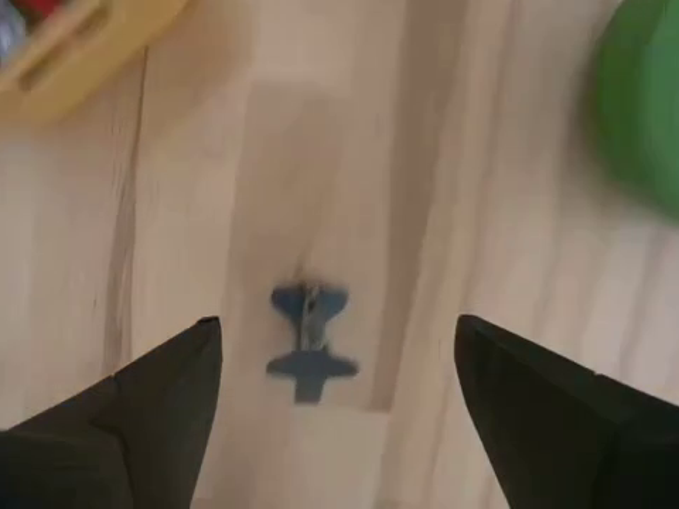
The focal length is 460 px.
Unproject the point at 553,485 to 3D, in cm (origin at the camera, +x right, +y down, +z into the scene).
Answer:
(3.3, 3.6, 7.4)

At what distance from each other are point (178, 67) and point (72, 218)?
0.085 meters

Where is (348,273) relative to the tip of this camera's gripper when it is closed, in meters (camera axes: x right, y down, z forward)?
(0.003, -0.010, 0.117)

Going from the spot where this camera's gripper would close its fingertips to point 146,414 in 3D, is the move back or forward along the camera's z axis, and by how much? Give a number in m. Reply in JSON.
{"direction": "back", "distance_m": 0.048}

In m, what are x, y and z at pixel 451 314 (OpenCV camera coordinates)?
(0.057, 0.031, 0.239)

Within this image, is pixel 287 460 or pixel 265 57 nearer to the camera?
pixel 265 57

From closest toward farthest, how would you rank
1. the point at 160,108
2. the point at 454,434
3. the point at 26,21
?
the point at 26,21
the point at 160,108
the point at 454,434

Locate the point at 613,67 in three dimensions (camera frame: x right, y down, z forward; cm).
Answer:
(11.0, -7.6, 19.4)

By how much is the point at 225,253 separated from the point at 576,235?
6.94 inches

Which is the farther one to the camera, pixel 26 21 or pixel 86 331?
pixel 86 331

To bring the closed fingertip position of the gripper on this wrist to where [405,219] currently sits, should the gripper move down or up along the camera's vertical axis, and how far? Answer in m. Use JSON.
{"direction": "up", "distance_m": 0.036}

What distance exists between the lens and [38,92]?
0.492 feet

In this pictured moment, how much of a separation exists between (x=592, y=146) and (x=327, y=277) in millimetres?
144

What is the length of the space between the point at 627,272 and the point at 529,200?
0.222 feet

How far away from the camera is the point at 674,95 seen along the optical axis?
0.182 metres

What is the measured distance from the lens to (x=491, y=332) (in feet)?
0.314

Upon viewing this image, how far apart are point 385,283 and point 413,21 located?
0.121 m

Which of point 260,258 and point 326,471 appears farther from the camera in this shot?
point 326,471

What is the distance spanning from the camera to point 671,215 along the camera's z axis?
20.3 cm

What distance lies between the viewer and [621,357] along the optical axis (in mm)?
258

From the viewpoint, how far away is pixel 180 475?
7.5 cm

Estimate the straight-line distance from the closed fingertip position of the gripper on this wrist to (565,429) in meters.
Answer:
0.051

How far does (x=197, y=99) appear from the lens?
201 mm

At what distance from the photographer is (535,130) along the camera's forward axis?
229mm

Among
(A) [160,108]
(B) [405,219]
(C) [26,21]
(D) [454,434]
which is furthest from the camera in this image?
(D) [454,434]

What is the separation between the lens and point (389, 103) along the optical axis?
0.704ft

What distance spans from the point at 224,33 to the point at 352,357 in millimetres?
165
